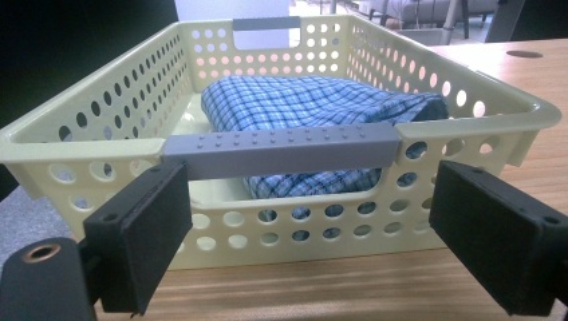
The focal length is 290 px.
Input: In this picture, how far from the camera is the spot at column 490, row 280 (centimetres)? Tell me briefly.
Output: The depth is 7.4 centimetres.
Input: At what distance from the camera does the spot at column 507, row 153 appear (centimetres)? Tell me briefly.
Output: Roughly 12.1 centimetres from the viewpoint.
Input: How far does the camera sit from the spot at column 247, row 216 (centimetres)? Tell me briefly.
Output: Maybe 13.1 centimetres.
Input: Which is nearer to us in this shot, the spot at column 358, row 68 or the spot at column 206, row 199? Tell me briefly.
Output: The spot at column 206, row 199, I think.
